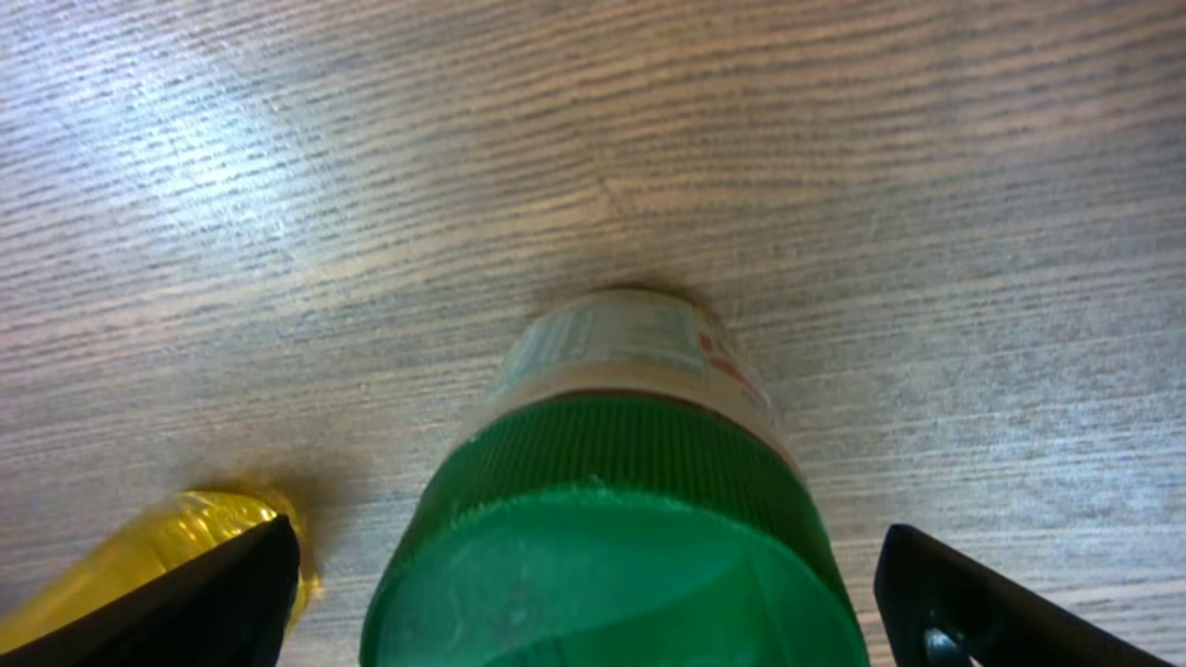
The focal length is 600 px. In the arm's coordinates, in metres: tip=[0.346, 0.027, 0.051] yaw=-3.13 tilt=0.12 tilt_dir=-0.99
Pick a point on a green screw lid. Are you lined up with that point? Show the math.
Green screw lid: at (616, 543)
Going straight down, the gripper lands at: (585, 553)
Offset right in the image ≈ 0.004 m
Offset up in the image ≈ 0.019 m
Image right, in the arm's axes = (cos(yaw), sin(yaw)) = (cos(-3.13), sin(-3.13)) = (-1.000, -0.012)
Image up, in the arm's axes = (-sin(yaw), cos(yaw)) = (0.012, -1.000)
Move = offset right × image right + offset up × image up = 0.004 × (-1.000, -0.012) + 0.019 × (0.012, -1.000) = (-0.004, -0.019) m
New position = tip + move = (0.346, 0.027) + (-0.004, -0.019) = (0.342, 0.008) m
Distance to move = √((-0.004)² + (-0.019)²) = 0.019 m
Lined up (within 0.02 m)? 0.019 < 0.02, so yes
